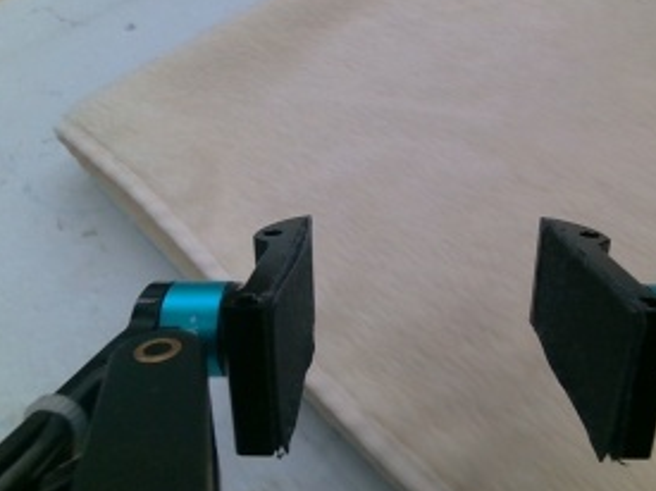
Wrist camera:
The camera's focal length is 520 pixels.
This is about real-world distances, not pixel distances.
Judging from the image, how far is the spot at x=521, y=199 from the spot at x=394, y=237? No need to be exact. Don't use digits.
two inches

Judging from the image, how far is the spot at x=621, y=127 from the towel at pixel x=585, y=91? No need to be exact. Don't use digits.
one inch

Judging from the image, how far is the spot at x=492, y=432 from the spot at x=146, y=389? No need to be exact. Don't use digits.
four inches

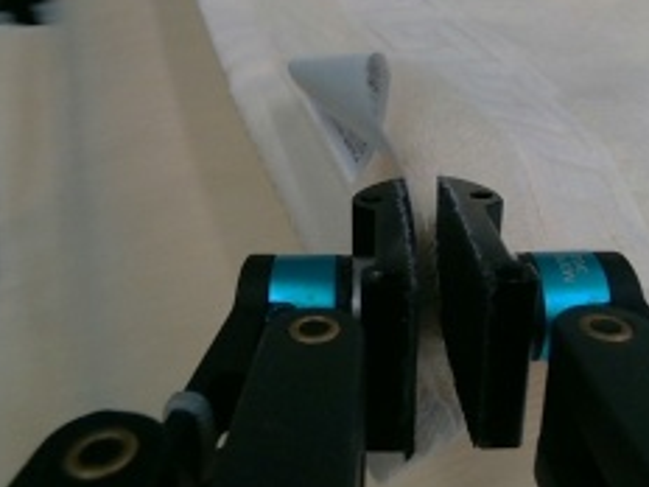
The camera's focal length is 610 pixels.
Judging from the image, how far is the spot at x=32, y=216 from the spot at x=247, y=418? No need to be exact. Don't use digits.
eight inches

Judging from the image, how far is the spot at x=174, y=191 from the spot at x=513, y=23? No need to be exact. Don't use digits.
six inches

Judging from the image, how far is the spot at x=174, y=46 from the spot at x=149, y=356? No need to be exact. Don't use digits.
six inches

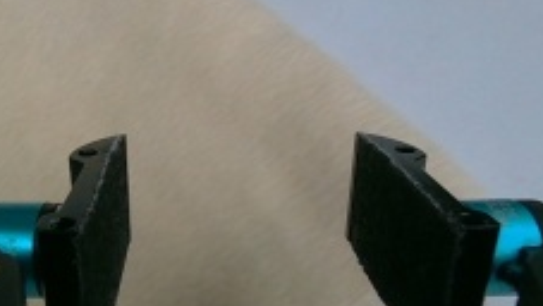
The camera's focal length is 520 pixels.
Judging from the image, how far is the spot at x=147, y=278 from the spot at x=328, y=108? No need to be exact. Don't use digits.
three inches

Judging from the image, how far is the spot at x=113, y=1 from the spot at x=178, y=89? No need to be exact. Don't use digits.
two inches

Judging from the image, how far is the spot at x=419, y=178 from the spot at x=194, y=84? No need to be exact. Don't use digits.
five inches

